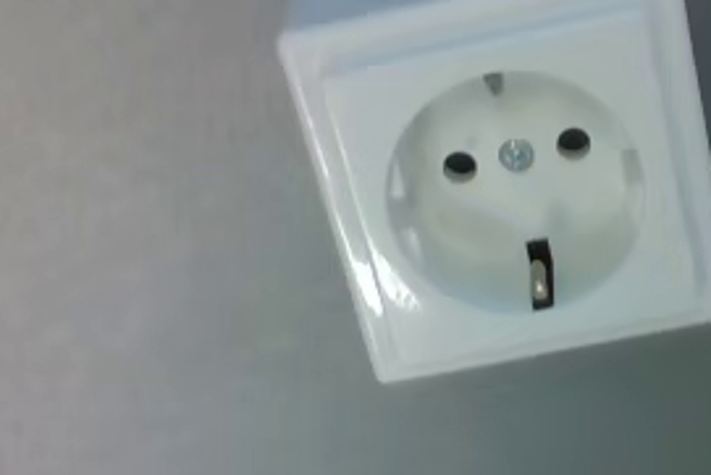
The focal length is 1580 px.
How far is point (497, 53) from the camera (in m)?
0.23
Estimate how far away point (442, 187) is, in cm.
25.6
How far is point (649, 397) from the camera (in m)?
0.32
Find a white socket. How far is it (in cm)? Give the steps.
Pixel: (491, 69)
Endpoints: (317, 170), (696, 97)
Span in the image = √((696 - 317)² + (170 - 97)²) = 386 px
Physical span ≈ 5.8 cm
Depth = focal length · physical span / span in the image = 1580 · 5.8 / 386 = 23.7 cm
